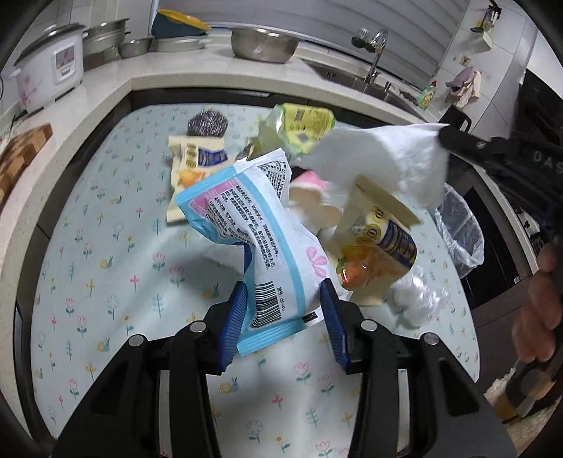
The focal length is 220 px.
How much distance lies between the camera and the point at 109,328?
6.02 inches

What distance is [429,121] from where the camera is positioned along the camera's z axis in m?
0.78

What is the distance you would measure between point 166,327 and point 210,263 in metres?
0.09

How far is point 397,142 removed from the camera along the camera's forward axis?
4.78 inches

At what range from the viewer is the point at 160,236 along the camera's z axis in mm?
229

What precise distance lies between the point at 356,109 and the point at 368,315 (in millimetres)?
583

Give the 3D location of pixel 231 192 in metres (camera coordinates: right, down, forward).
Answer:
(-0.028, -0.020, 0.115)

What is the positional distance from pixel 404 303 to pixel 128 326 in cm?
32.9

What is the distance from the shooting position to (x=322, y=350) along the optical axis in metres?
0.20

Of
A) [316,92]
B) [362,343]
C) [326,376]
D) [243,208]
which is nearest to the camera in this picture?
[362,343]

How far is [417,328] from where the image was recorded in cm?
23.2

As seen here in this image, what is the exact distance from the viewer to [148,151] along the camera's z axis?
310 millimetres

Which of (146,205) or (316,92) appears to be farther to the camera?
(316,92)

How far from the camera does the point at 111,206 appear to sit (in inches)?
9.18

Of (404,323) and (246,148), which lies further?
(246,148)

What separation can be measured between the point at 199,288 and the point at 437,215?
0.48 m

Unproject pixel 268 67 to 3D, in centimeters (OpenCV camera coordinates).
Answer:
(-4.2, -49.1, 52.8)

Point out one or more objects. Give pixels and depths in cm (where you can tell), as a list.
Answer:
- blue-and-white wet-wipe packet (260, 225): 11.2 cm
- towel (379, 165)
